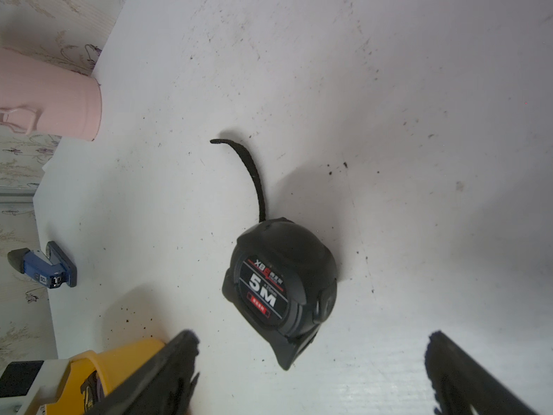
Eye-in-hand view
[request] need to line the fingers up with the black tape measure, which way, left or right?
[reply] left
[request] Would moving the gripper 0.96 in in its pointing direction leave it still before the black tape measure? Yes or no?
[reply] yes
